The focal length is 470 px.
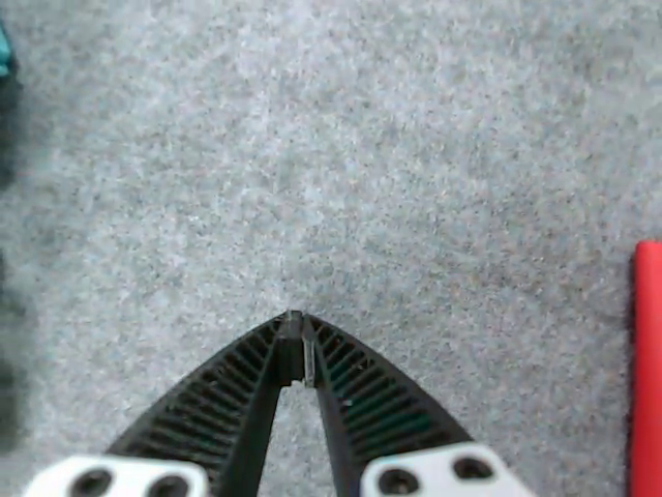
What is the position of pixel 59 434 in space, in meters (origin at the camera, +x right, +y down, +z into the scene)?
(-0.075, 0.055, 0.136)

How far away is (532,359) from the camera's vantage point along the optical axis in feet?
0.46

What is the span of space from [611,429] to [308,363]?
3.87 inches

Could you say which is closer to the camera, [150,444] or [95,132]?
[150,444]

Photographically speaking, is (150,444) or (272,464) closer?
(150,444)

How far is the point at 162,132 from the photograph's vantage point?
0.13 m

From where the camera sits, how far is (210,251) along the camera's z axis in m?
0.14

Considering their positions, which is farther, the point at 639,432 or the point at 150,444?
the point at 639,432

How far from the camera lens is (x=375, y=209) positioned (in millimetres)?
136

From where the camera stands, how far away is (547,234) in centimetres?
13.8

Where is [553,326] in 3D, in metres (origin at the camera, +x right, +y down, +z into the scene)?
(0.068, 0.024, 0.139)

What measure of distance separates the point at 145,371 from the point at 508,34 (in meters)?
0.14

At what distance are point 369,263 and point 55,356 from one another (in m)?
0.09

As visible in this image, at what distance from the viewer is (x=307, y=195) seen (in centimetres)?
13.5

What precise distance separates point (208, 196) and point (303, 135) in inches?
1.27

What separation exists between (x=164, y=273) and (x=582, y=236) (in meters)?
0.12

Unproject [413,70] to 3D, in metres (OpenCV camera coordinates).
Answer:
(0.026, -0.049, 0.134)

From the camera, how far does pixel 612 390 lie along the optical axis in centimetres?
14.1

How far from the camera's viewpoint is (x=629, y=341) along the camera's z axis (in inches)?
5.52

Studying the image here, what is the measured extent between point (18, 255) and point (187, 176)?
0.173 ft

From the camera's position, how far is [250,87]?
13.3cm
